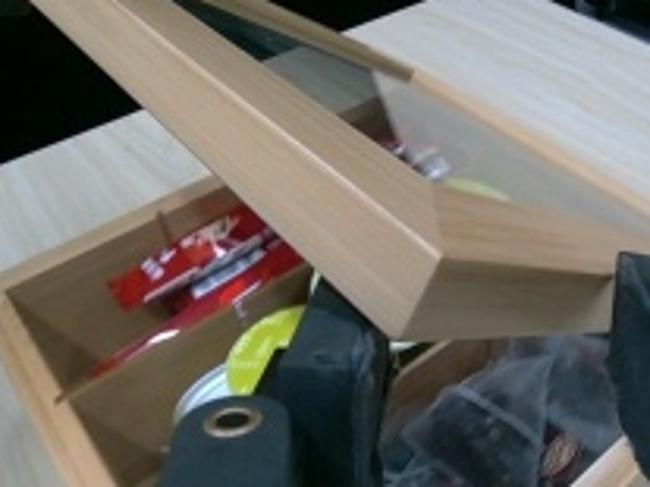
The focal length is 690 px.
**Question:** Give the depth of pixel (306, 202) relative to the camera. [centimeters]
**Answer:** ~9.5 centimeters.

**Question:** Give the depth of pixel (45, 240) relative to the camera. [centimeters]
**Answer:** ~43.5 centimeters.

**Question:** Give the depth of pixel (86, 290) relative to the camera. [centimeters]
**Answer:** ~31.6 centimeters.

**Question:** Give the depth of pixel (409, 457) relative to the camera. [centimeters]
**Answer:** ~23.7 centimeters.

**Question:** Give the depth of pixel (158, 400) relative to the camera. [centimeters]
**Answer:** ~27.5 centimeters.

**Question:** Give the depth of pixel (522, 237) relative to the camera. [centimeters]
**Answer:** ~10.8 centimeters.

